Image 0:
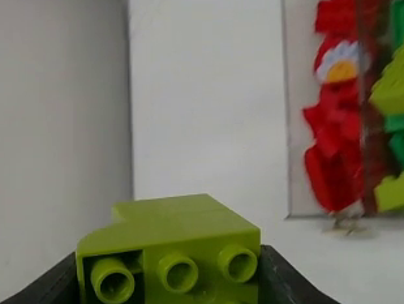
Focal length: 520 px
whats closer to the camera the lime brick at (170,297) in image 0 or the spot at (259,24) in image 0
It looks like the lime brick at (170,297) in image 0 is nearer.
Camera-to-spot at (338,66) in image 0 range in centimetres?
Maybe 44.6 cm.
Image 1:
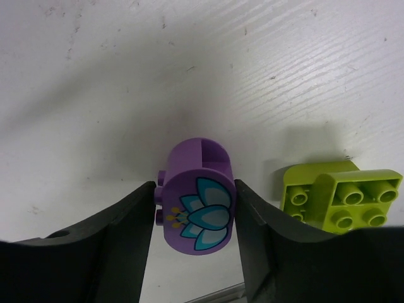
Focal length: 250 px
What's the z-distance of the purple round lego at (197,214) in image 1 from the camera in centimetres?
About 12.9 cm from the camera.
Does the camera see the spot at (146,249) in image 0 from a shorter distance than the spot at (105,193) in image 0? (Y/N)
Y
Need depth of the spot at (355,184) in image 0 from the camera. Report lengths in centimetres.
The depth is 43.5 cm.
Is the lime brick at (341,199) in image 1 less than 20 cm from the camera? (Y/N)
Y
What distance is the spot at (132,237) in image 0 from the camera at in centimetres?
12.8 cm, roughly.
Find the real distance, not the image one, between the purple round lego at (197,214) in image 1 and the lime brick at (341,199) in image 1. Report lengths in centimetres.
7.0 cm or so.
